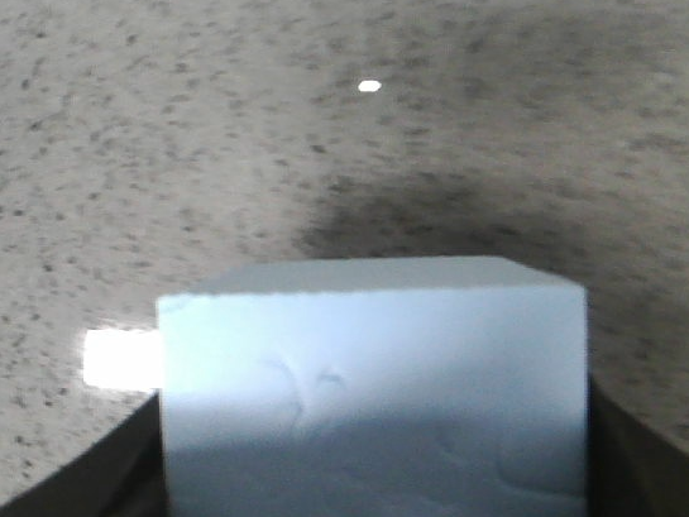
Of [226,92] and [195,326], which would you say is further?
[226,92]

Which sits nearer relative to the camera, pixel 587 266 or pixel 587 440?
pixel 587 440

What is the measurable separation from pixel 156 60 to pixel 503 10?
10.0 centimetres

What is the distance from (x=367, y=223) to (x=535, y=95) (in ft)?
0.19

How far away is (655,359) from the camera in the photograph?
0.17m

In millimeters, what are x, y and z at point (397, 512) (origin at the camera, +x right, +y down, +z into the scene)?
(7, 35, 88)

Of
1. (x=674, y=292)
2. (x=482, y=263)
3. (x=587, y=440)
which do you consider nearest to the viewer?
(x=587, y=440)

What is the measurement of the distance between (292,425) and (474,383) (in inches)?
1.02

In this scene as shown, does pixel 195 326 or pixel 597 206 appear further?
pixel 597 206

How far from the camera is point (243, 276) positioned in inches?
4.43

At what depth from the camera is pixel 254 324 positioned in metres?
0.09

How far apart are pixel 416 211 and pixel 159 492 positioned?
10.9 cm

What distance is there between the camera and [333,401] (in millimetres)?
87

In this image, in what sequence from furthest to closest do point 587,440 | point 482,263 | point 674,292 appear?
point 674,292
point 482,263
point 587,440

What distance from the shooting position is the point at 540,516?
8.7 centimetres

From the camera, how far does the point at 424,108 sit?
17.5cm

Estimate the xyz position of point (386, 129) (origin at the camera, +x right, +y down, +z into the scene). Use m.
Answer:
(0.012, -0.037, 0.175)

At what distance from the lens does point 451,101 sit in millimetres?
174

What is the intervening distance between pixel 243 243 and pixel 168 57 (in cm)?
5.8

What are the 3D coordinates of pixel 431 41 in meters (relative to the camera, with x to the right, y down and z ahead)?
(0.025, -0.062, 0.174)

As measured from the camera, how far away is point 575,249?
173 millimetres

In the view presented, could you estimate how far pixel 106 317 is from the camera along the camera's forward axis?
7.15 inches

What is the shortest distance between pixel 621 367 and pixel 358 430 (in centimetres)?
11.4
